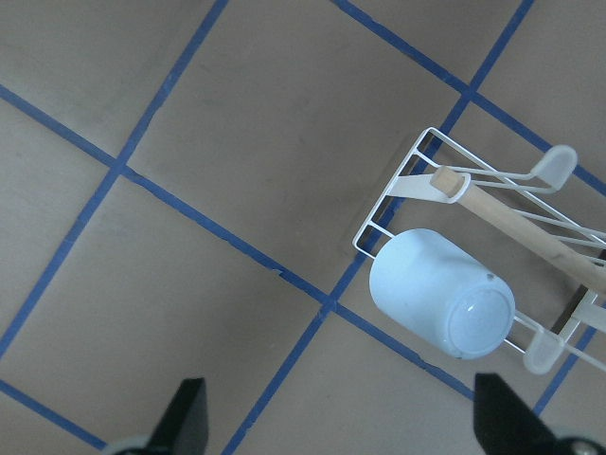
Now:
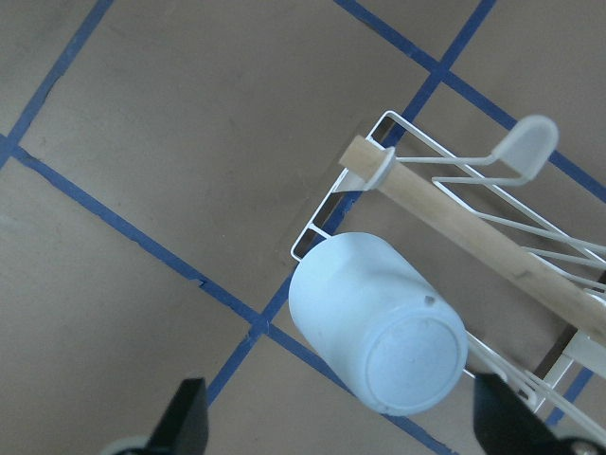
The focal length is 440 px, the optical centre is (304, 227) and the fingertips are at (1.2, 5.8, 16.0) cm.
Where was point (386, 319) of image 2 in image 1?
[462, 291]
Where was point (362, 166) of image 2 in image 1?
[448, 187]
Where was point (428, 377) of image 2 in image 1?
[489, 331]
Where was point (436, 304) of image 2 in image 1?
[495, 279]
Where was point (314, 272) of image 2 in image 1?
[394, 260]
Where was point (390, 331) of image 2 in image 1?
[465, 299]
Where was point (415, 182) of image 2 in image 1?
[485, 198]
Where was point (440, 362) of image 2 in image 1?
[497, 320]
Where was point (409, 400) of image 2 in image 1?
[476, 347]
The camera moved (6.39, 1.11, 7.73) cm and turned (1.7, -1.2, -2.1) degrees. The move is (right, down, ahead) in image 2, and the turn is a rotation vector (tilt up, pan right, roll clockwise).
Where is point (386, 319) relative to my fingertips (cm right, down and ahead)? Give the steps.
Same point in image 1: (462, 291)
Lens distortion: small
Without the rotation = (462, 291) rotated by (-1.7, 1.2, 2.1) degrees = (471, 311)
Parallax in x = 471 - 386 = 85 px
Pixels from centre = 471 - 304 = 167 px
Depth = (focal length × move right - pixels from centre × move ahead) / parallax = (440 × 6.39 - 167 × 7.73) / 85 = (2811.6 - 1290.91) / 85 = 1520.69 / 85 = 17.9 cm
Right of the camera = (x - centre x) × depth / focal length = (386 - 304) × 17.9 / 440 = 3.3 cm
Down from the camera = (y - centre y) × depth / focal length = (319 - 227) × 17.9 / 440 = 3.7 cm
Offset = (right, down, depth) - fingertips = (3.3, 3.7, 17.9) - (1.2, 5.8, 16.0) = (2.1, -2.1, 1.9) cm
Between the fingers? no
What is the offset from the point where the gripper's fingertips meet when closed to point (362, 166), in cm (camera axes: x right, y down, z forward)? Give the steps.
Same point in image 1: (448, 187)
Lens distortion: small
Without the rotation = (448, 187) rotated by (-1.7, 1.2, 2.1) degrees = (459, 205)
Parallax in x = 459 - 362 = 97 px
Pixels from centre = 459 - 304 = 155 px
Depth = (focal length × move right - pixels from centre × move ahead) / parallax = (440 × 6.39 - 155 × 7.73) / 97 = (2811.6 - 1198.15) / 97 = 1613.45 / 97 = 16.6 cm
Right of the camera = (x - centre x) × depth / focal length = (362 - 304) × 16.6 / 440 = 2.2 cm
Down from the camera = (y - centre y) × depth / focal length = (166 - 227) × 16.6 / 440 = -2.3 cm
Offset = (right, down, depth) - fingertips = (2.2, -2.3, 16.6) - (1.2, 5.8, 16.0) = (1.0, -8.1, 0.6) cm
Between the fingers? no
